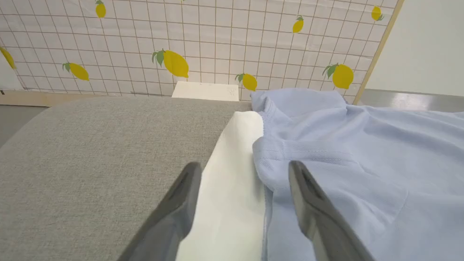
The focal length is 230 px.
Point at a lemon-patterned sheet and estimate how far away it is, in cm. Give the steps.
Location: (118, 43)
Edges: (0, 46), (378, 46)
Size in pixels = 378 − 0 = 378 px
Actual size ≈ 126.4 cm
Depth = focal length × actual size / size in pixels = 230 × 126.4 / 378 = 76.9 cm
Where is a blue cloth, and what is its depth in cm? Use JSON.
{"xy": [426, 174], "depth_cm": 24.3}
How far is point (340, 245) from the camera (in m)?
0.068
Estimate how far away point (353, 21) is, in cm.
70.5
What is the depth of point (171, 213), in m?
0.080
